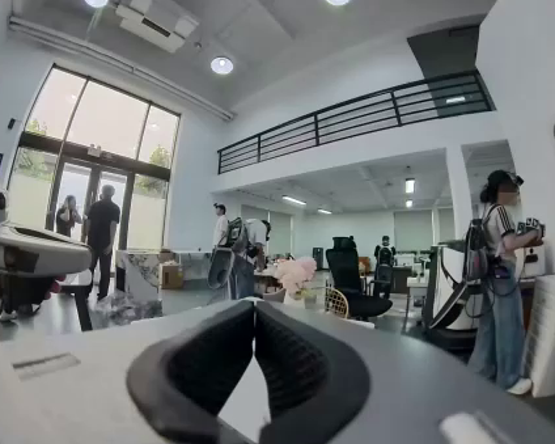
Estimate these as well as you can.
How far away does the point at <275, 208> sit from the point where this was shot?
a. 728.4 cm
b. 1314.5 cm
a
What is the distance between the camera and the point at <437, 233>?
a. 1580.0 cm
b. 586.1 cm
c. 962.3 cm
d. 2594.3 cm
b
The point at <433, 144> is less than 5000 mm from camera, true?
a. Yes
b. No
a
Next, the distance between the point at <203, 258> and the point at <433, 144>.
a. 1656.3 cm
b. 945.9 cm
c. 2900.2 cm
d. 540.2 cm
d
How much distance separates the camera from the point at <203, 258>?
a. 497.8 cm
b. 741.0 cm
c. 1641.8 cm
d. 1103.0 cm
a
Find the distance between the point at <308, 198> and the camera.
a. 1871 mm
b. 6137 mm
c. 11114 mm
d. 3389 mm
b
